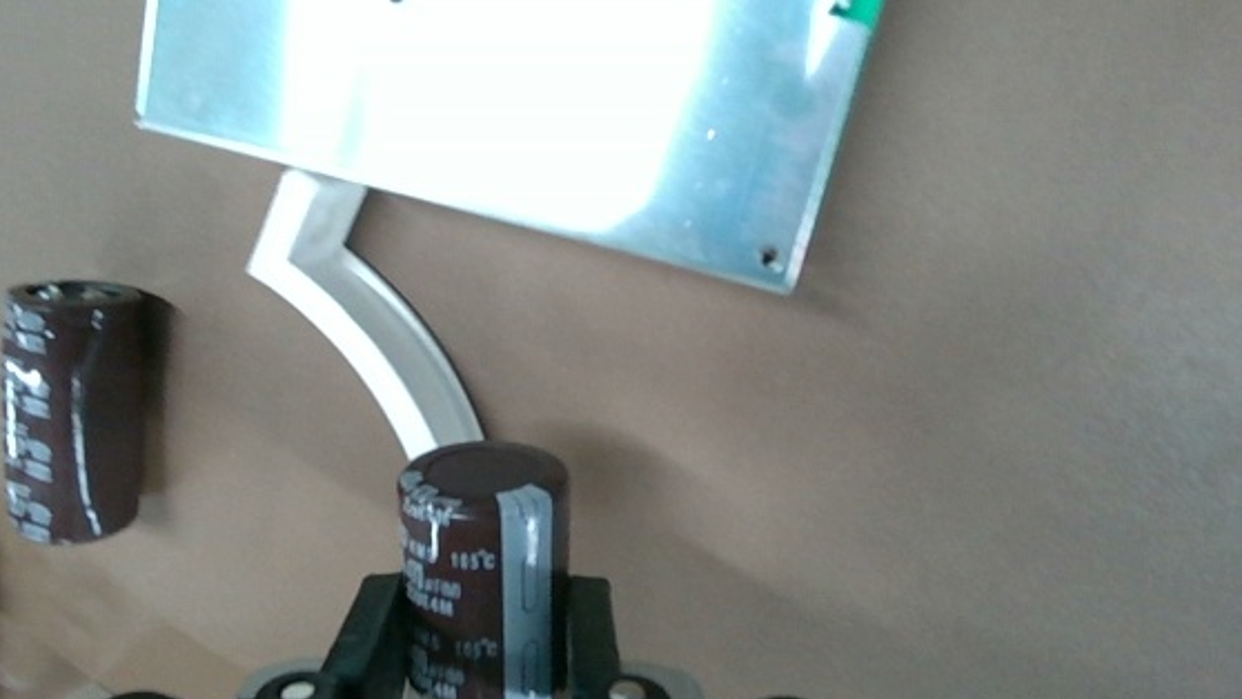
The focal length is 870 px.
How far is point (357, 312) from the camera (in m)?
0.184
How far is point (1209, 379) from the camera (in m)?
0.164
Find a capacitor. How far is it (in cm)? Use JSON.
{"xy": [481, 504], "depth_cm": 13.9}
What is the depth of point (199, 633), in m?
0.238
